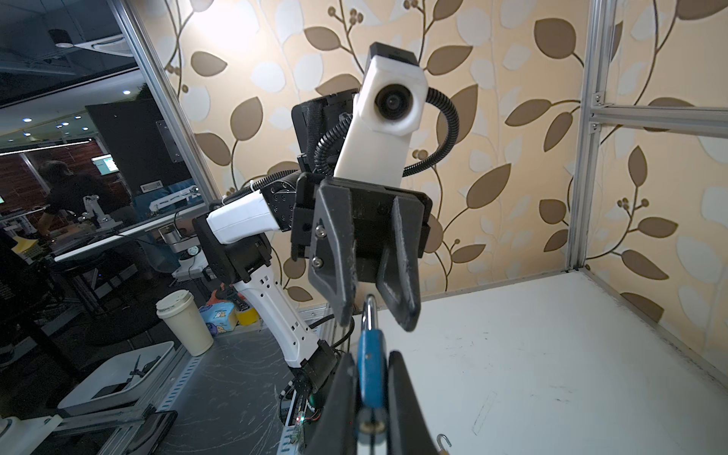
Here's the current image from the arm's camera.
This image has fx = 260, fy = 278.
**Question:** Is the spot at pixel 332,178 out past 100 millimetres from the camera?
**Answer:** yes

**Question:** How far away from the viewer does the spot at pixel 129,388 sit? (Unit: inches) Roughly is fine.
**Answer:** Somewhere near 40 inches.

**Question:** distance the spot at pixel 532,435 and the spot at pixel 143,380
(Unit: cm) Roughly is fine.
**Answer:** About 137 centimetres apart.

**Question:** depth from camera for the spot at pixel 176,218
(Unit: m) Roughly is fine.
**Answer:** I'd say 0.78 metres.

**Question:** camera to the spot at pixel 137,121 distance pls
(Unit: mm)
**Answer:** Depth: 700 millimetres.

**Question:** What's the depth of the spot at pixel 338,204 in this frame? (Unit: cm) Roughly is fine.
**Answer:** The spot at pixel 338,204 sits about 16 centimetres away.

